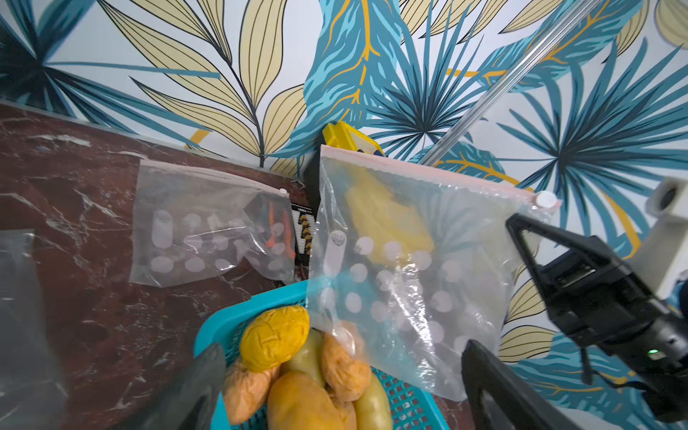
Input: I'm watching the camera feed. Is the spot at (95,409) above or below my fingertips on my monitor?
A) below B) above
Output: A) below
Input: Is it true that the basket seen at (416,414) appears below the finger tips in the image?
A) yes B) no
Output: A) yes
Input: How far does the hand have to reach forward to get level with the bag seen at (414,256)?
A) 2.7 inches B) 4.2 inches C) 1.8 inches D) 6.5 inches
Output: D) 6.5 inches
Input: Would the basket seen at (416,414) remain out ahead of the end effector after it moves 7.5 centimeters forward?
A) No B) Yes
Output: B) Yes
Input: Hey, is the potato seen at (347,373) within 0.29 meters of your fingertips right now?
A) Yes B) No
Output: A) Yes
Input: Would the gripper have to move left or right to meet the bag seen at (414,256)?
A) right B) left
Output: A) right
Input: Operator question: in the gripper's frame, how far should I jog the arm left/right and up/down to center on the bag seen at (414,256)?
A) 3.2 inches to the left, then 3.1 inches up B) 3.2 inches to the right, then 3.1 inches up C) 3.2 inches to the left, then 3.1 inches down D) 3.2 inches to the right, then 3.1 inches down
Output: D) 3.2 inches to the right, then 3.1 inches down
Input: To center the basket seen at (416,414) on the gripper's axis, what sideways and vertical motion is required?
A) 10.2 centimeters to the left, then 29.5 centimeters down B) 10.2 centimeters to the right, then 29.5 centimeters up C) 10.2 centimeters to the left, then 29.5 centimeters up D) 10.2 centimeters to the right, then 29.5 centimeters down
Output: D) 10.2 centimeters to the right, then 29.5 centimeters down
